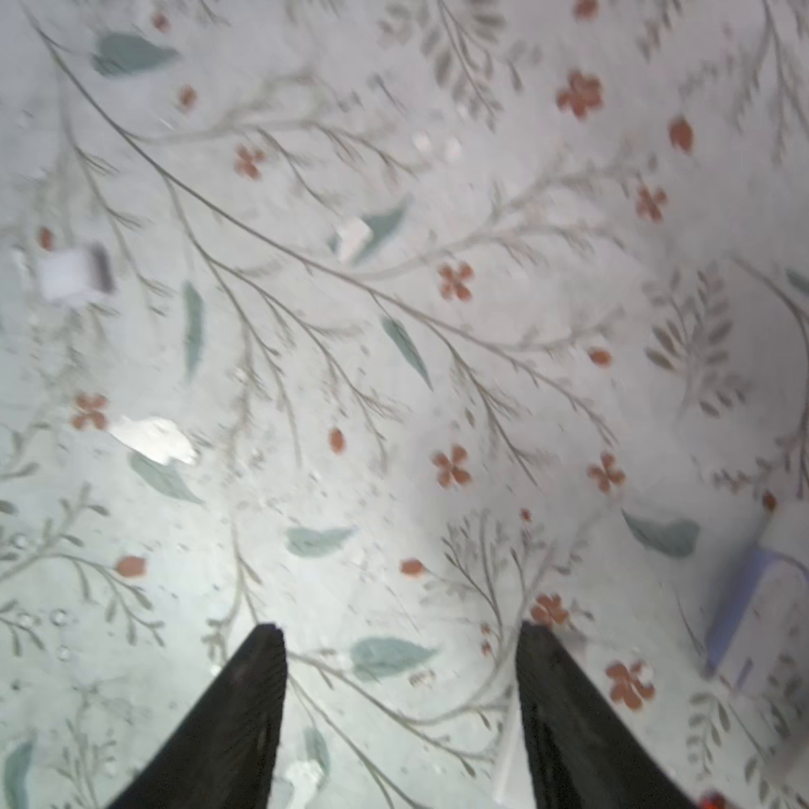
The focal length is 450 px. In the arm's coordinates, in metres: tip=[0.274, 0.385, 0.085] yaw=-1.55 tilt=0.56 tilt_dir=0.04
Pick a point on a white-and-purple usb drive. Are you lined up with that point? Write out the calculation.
White-and-purple usb drive: pixel (767, 595)
Where the gripper would land: (406, 569)
Error right in the picture ≈ 0.119 m
Error up in the picture ≈ -0.005 m
Picture right, in the arm's axes = (cos(yaw), sin(yaw)) = (cos(-1.55), sin(-1.55)) = (0.021, -1.000)
Picture up, in the arm's axes = (-sin(yaw), cos(yaw)) = (1.000, 0.021)
Move = error right × picture right + error up × picture up = 0.119 × (0.021, -1.000) + (-0.005) × (1.000, 0.021) = (-0.003, -0.119) m
Target = tip + move = (0.274, 0.385) + (-0.003, -0.119) = (0.271, 0.266) m
Length of the move = √((-0.003)² + (-0.119)²) = 0.119 m
Lined up (within 0.02 m)? 0.119 ≥ 0.02, so no
